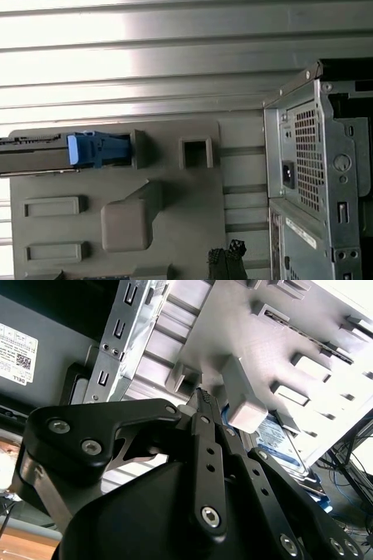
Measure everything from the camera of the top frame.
**For this image, determine the depth of the fixture plate at <181, 214>.**
approx. 13.2 inches

**Checking: how far is pixel <41, 227> from my camera right now?**
approx. 13.3 inches

**Depth estimate for pixel <53, 197>, please.**
approx. 13.1 inches

